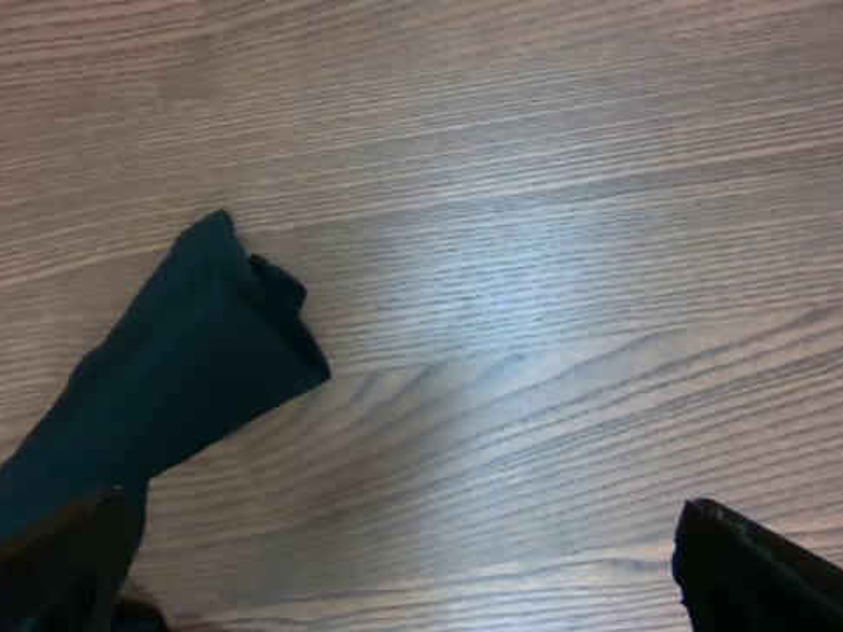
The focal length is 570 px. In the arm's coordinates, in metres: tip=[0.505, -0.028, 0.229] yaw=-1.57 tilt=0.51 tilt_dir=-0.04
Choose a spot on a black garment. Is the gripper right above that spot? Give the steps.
Black garment: at (208, 357)
Where the gripper would land: (395, 397)
Offset right in the image ≈ -0.093 m
Offset up in the image ≈ 0.023 m
Image right, in the arm's axes = (cos(yaw), sin(yaw)) = (cos(-1.57), sin(-1.57)) = (0.001, -1.000)
Image up, in the arm's axes = (-sin(yaw), cos(yaw)) = (1.000, 0.001)
Move = offset right · image right + offset up · image up = -0.093 · (0.001, -1.000) + 0.023 · (1.000, 0.001) = (0.023, 0.093) m
Goal = tip + move = (0.505, -0.028) + (0.023, 0.093) = (0.528, 0.065) m
Distance to move = √(0.023² + 0.093²) = 0.096 m
Lined up (within 0.02 m)? 0.096 ≥ 0.02, so no
